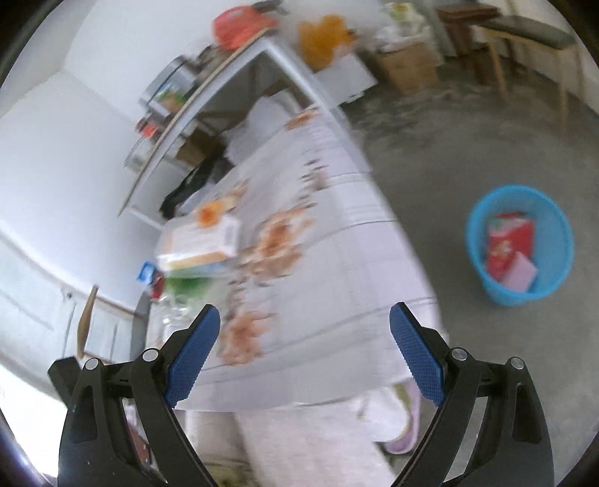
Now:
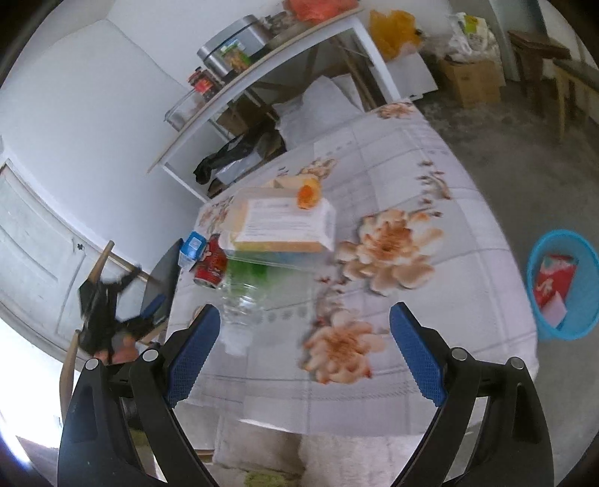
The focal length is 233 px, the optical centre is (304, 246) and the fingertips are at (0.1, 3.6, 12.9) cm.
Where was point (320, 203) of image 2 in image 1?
[221, 220]
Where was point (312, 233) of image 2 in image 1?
[214, 245]
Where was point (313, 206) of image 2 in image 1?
[216, 223]
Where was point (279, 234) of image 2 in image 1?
[193, 251]
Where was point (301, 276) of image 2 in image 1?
[221, 282]
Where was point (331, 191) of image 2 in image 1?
[245, 206]
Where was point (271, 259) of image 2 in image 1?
[194, 272]
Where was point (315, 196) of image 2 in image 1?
[216, 215]
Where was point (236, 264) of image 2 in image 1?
[171, 281]
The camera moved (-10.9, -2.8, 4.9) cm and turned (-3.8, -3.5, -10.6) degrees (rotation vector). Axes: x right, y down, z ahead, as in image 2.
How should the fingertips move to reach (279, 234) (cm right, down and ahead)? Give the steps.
Match in image 1: (193, 251)
Lens distortion: too large to triangulate
Depth by eye ≈ 26.1 cm
Right of the camera = (x - centre x) * depth / focal length = (279 - 304) * 26.1 / 233 = -2.8 cm
Down from the camera = (y - centre y) * depth / focal length = (234 - 246) * 26.1 / 233 = -1.3 cm
Offset = (right, down, depth) - fingertips = (-2.8, -1.3, 26.1) - (0.1, 3.6, 12.9) = (-2.9, -4.9, 13.2) cm
If I closed now, would that point be between the fingertips? no
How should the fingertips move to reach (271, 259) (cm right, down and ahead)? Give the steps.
Match in image 1: (194, 272)
Lens distortion: too large to triangulate
Depth by eye ≈ 30.0 cm
Right of the camera = (x - centre x) * depth / focal length = (271 - 304) * 30.0 / 233 = -4.2 cm
Down from the camera = (y - centre y) * depth / focal length = (259 - 246) * 30.0 / 233 = 1.7 cm
Offset = (right, down, depth) - fingertips = (-4.2, 1.7, 30.0) - (0.1, 3.6, 12.9) = (-4.3, -1.9, 17.1) cm
If I closed now, would that point be between the fingertips? no
